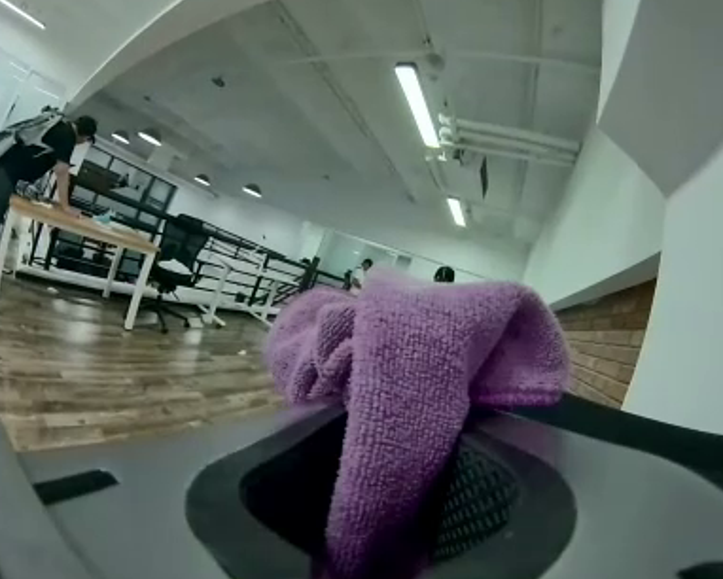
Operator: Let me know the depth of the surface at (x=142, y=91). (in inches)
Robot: Somewhere near 152 in.
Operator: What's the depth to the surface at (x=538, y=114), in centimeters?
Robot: Roughly 203 cm from the viewpoint.
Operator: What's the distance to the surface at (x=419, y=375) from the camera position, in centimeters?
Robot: Estimated at 7 cm.
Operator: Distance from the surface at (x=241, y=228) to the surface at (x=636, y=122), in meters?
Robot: I'd say 5.95 m.
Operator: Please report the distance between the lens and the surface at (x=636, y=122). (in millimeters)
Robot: About 328 mm.
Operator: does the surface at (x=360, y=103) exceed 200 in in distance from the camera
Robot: nope
